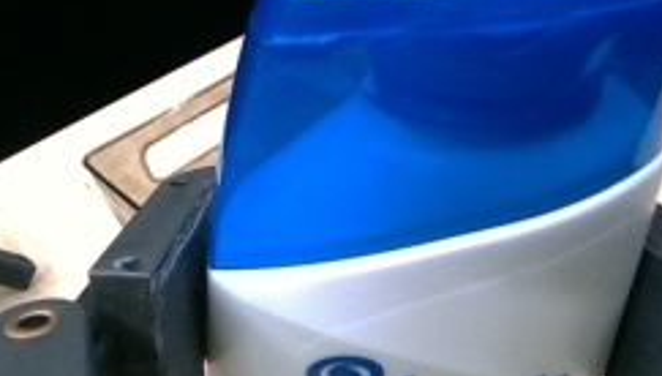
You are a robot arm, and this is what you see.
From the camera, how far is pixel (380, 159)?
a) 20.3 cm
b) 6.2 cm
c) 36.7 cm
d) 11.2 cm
b)

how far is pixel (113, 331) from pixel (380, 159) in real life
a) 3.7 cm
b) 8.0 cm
a)

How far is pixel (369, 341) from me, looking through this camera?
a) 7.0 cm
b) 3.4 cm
a)

